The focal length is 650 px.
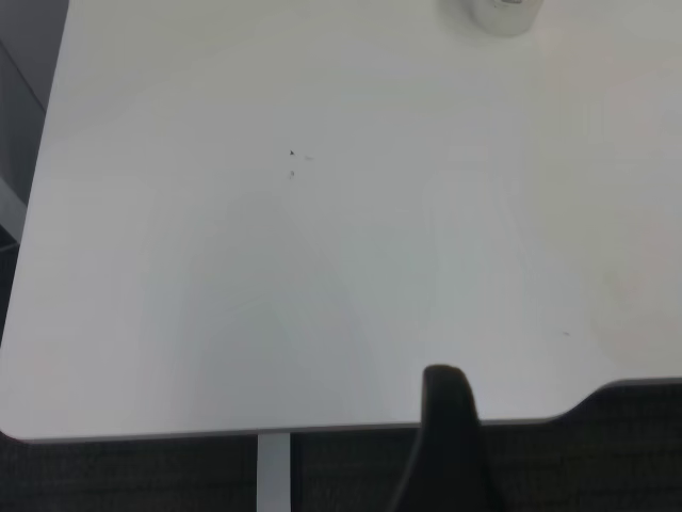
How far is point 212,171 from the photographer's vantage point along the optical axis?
1.801ft

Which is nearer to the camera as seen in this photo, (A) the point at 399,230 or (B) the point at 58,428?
(B) the point at 58,428

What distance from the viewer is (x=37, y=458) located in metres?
1.188

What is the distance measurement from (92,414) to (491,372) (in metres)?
0.283

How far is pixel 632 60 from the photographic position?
0.594 meters

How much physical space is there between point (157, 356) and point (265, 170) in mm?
177

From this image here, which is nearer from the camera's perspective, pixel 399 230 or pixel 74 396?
pixel 74 396

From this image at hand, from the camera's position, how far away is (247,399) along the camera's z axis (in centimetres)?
46.3

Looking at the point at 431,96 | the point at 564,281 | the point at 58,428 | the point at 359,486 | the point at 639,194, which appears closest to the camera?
the point at 58,428

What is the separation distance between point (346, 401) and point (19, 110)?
18.21 inches

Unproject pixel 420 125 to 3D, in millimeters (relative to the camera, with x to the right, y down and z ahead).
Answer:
(63, -120, 566)

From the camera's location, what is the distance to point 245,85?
58.8 centimetres

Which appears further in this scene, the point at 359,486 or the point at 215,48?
the point at 359,486

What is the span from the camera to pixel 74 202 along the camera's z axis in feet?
1.764

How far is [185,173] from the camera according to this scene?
0.548m

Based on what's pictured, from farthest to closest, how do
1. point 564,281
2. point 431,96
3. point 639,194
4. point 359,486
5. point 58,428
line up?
point 359,486
point 431,96
point 639,194
point 564,281
point 58,428

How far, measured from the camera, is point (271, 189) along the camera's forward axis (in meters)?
0.540

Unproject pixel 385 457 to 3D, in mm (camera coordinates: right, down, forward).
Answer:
(67, 348, 1177)

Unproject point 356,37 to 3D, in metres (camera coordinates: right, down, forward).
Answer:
(0.008, -0.211, 0.612)

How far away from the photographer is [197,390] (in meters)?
0.467

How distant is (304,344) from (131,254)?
15.7cm

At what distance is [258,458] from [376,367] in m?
0.762

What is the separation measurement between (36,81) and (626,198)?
58.5 cm
